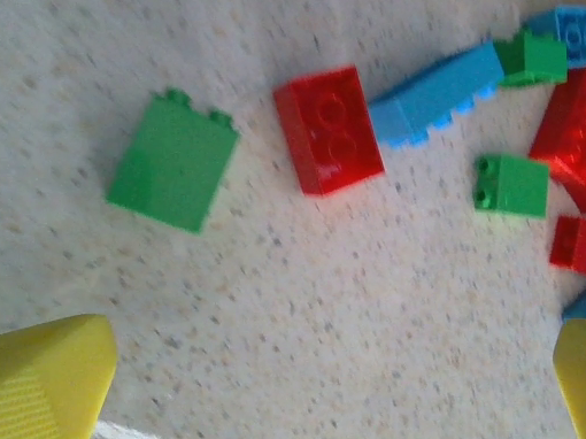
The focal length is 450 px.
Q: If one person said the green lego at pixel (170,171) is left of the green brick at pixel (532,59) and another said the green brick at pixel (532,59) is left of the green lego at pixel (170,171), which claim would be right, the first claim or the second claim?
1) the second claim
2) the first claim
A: 2
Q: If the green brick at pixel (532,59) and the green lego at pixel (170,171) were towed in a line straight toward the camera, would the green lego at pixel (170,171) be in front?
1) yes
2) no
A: 1
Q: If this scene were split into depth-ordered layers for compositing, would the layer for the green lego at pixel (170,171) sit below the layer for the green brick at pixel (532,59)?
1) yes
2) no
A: 2
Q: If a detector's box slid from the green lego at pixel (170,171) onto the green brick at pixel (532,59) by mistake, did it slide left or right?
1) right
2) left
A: 1
